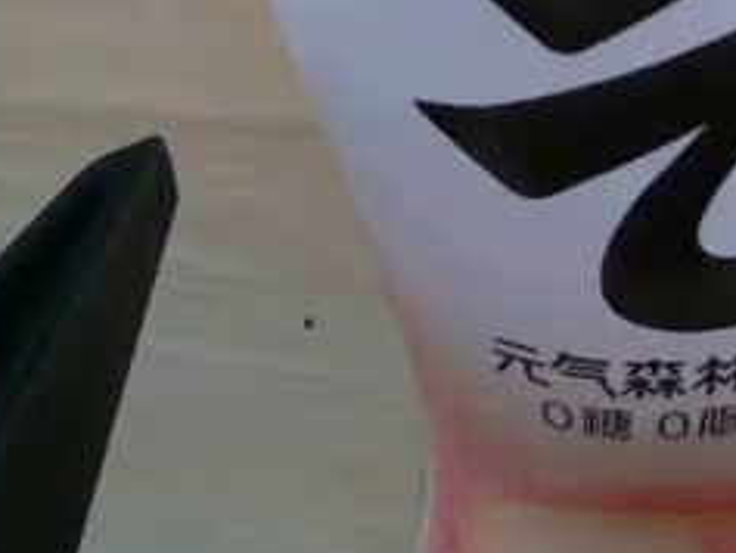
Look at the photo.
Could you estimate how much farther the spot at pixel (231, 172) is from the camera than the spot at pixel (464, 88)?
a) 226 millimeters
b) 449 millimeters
a)
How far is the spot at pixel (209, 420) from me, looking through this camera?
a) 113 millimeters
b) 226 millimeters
b)
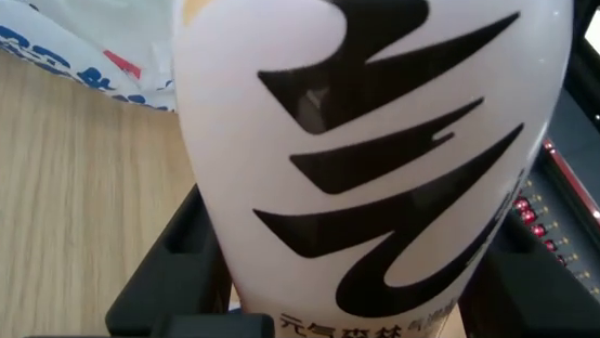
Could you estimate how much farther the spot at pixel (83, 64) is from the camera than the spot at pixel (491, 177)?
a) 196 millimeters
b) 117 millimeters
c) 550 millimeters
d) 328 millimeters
b)
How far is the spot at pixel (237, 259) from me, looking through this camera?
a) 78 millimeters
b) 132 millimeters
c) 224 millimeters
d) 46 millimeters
a)
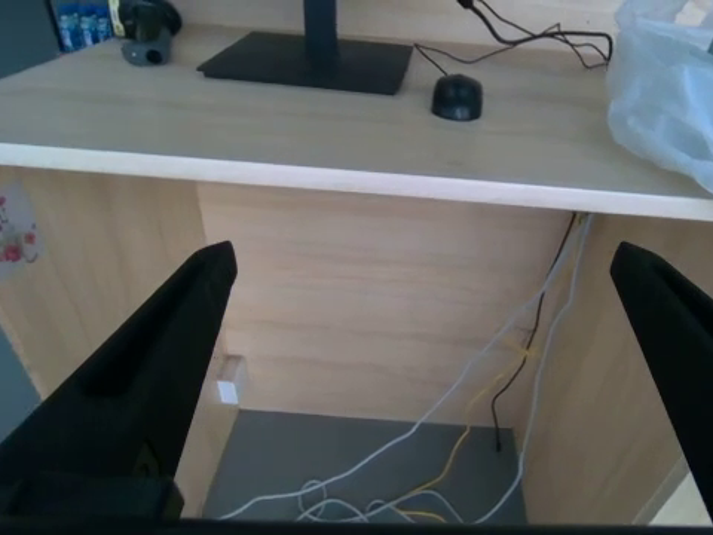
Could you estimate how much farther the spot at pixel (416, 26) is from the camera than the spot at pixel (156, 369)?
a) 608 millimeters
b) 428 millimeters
a)
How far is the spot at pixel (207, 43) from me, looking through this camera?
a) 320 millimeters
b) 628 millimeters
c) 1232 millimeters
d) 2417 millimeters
b)
